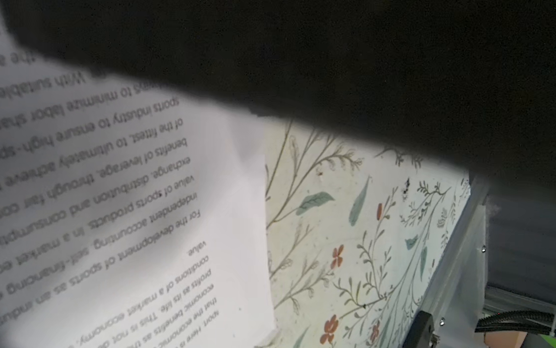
If I'm looking through this camera, how far away is point (412, 249)?
[A] 12.4in [B] 7.0in
A
between point (29, 323) and point (409, 201) which is further from camera
[A] point (409, 201) [B] point (29, 323)
A
From where this photo was taken, how far away is point (174, 325)?
[A] 3.0in [B] 4.7in
B
Quick one: depth of point (79, 235)?
[A] 3.4in [B] 5.2in
A
From the camera's viewpoint, is point (145, 230) closer in than point (218, 310)?
[A] No [B] Yes
B
